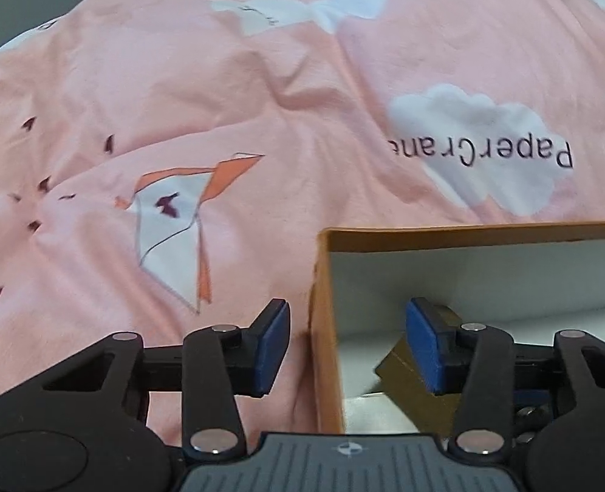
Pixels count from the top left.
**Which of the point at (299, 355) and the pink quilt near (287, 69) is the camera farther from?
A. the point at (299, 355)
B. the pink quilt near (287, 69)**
B

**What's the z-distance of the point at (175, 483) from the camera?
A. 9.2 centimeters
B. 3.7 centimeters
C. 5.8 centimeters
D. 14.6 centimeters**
C

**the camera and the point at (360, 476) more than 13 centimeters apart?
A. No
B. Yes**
A

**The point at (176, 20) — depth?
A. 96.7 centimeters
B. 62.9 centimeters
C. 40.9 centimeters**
C

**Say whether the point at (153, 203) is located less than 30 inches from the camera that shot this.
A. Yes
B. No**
A

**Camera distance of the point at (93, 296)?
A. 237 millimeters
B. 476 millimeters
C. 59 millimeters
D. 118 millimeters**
A

